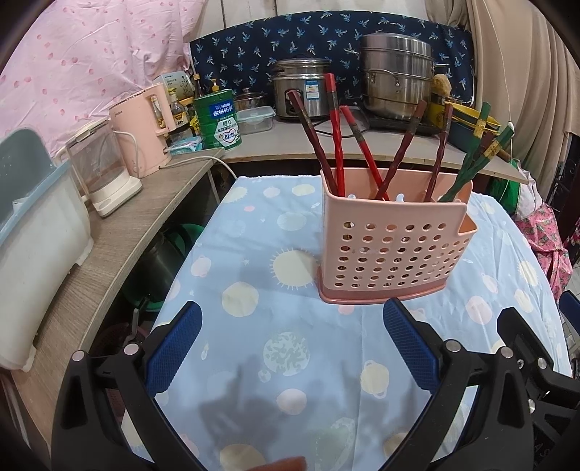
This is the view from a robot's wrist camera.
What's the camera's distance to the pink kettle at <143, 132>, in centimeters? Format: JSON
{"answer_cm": 46.0}
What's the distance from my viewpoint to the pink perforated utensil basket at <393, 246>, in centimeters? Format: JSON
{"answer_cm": 19.4}
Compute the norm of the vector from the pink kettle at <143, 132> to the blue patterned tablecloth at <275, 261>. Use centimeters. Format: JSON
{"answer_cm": 51.3}
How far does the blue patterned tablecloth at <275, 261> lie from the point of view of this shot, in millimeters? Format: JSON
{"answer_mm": 311}
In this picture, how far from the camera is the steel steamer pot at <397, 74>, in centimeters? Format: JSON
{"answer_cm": 51.2}
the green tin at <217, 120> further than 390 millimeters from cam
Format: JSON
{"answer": true}
